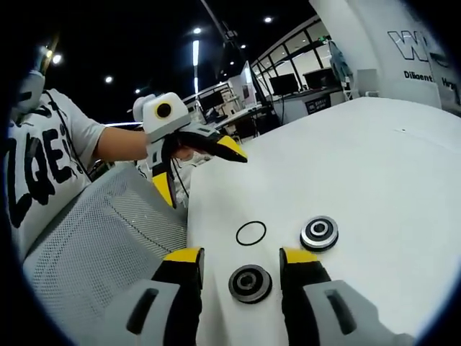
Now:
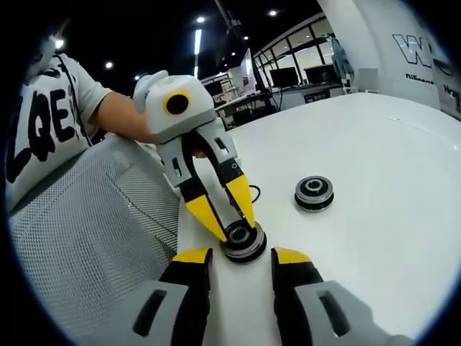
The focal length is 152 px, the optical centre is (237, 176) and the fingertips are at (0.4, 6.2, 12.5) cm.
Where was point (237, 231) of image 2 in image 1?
[244, 277]
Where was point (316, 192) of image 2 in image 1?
[321, 236]
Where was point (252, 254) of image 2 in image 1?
[260, 297]
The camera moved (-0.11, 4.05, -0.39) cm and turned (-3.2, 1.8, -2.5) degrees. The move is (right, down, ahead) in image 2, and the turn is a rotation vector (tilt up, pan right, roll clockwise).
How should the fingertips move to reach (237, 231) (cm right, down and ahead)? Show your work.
In image 1: (244, 277)
Lens distortion: too large to triangulate
Estimated depth ≈ 13.4 cm
Right of the camera ≈ 0.0 cm
Down from the camera ≈ 5.0 cm
From the fingertips = (right, down, depth) - fingertips = (0.0, 5.0, 13.4) - (0.4, 6.2, 12.5) = (-0.4, -1.2, 0.9) cm
Between the fingers? maybe
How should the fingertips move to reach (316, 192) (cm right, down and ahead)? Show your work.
In image 1: (321, 236)
Lens distortion: too large to triangulate
Estimated depth ≈ 13.8 cm
Right of the camera ≈ 7.9 cm
Down from the camera ≈ 1.6 cm
From the fingertips = (right, down, depth) - fingertips = (7.9, 1.6, 13.8) - (0.4, 6.2, 12.5) = (7.5, -4.6, 1.3) cm
Between the fingers? no
